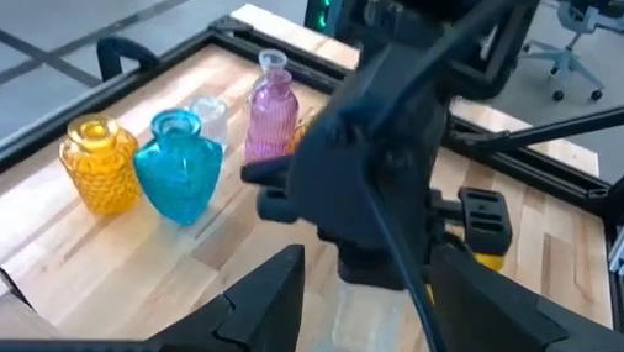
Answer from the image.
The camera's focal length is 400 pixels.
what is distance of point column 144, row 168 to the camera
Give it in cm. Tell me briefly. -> 40.4 cm.
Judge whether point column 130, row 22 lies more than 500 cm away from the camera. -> No.
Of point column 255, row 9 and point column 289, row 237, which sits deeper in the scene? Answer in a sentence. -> I'd go with point column 255, row 9.
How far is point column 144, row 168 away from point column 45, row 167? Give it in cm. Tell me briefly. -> About 17.7 cm, straight-line.
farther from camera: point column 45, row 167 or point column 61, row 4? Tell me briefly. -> point column 61, row 4
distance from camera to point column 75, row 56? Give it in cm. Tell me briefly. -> Roughly 209.0 cm.
